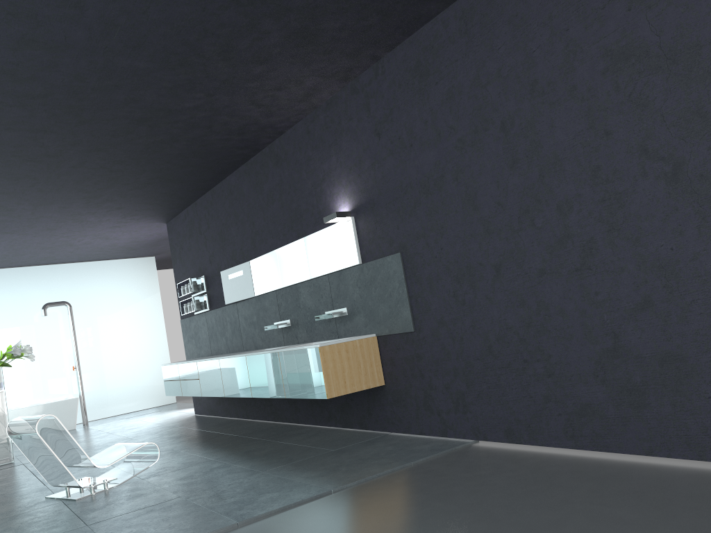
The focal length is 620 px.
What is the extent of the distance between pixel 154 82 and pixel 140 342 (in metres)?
10.7

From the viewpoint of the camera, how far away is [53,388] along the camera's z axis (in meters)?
14.1

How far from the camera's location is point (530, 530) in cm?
332

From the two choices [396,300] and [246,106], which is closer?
[396,300]

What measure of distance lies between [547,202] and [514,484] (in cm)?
208

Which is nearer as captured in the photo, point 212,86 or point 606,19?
point 606,19

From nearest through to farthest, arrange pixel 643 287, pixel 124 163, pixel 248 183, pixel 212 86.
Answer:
pixel 643 287, pixel 212 86, pixel 124 163, pixel 248 183

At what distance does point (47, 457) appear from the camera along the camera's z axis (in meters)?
5.95

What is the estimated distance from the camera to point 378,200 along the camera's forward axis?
21.1ft

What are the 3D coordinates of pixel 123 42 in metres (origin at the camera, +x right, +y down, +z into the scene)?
(-1.88, -1.92, 4.99)

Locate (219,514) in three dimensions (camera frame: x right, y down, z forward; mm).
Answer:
(-1015, 1756, 4604)

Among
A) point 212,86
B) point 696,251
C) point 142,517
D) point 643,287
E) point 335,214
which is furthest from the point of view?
point 335,214

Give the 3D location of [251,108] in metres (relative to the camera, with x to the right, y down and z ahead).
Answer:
(-1.17, -1.91, 6.87)

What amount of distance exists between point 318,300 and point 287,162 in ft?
6.01

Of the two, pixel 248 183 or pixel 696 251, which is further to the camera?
pixel 248 183

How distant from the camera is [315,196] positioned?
24.4 ft

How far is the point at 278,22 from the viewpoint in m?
5.08

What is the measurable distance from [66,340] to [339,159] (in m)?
10.3

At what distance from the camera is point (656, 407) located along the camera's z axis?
4120mm

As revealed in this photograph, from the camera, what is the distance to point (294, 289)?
26.4ft

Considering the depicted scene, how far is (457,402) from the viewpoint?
18.8 ft

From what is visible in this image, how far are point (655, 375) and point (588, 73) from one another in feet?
6.94

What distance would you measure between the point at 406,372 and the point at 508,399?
4.45ft
